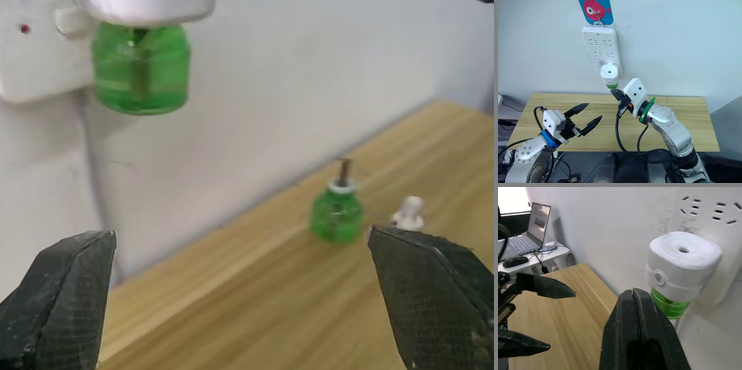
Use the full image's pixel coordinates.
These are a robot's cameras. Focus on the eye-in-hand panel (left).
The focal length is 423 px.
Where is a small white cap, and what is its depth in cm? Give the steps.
Location: (409, 211)
Edges: (394, 214), (422, 214)
Apparent size = 422 - 394 = 28 px
Physical size: about 2.3 cm
Depth = focal length * physical size / apparent size = 423 * 2.3 / 28 = 34.7 cm
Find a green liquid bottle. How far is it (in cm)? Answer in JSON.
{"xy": [139, 66], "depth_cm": 16.3}
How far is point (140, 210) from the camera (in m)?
0.317
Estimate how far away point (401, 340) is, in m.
0.089
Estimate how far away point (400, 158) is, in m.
0.467
